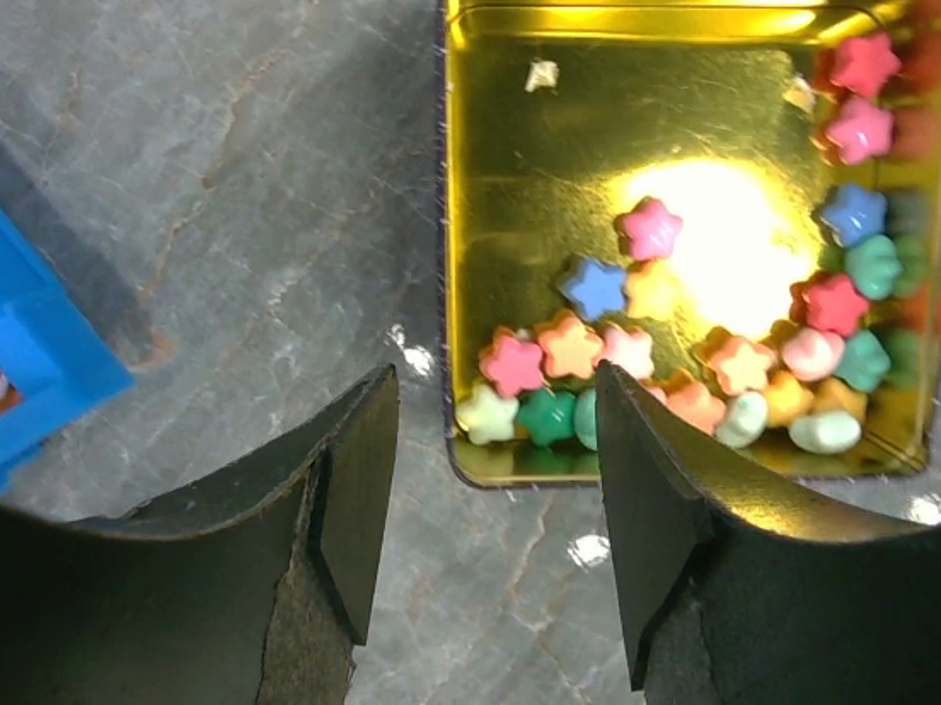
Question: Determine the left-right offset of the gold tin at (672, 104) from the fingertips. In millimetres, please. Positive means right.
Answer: 67

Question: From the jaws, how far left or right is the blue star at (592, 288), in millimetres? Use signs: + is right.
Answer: 35

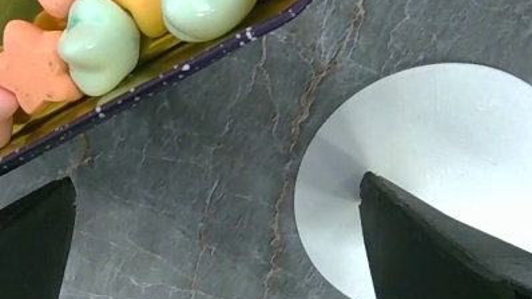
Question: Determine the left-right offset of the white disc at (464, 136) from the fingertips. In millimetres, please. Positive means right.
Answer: 69

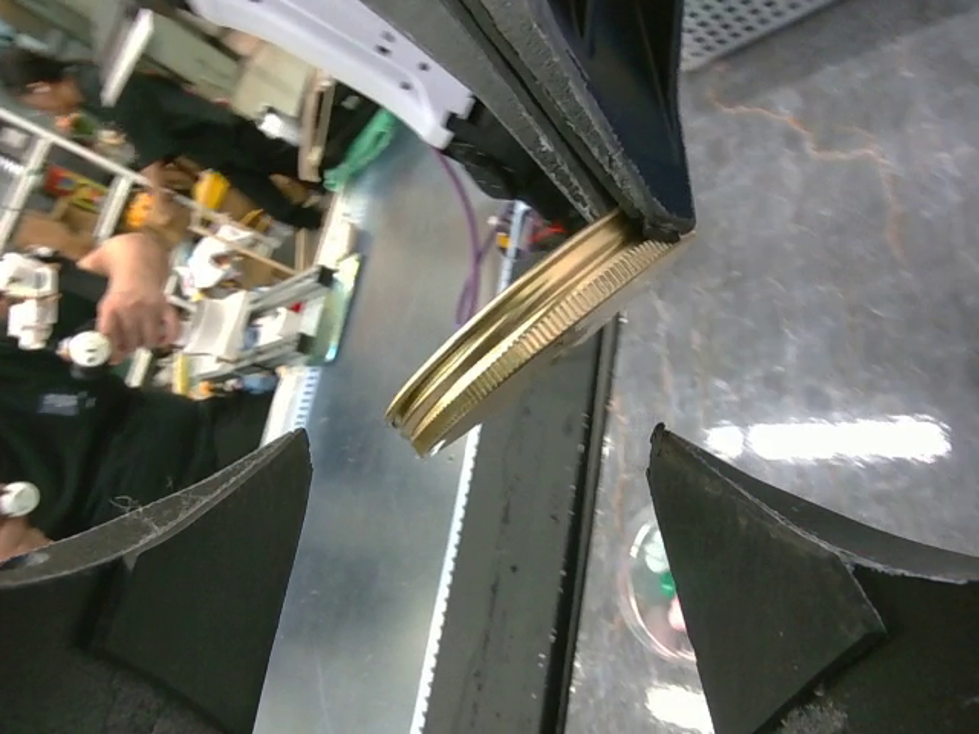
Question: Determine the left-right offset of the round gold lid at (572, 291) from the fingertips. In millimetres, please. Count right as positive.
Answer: 17

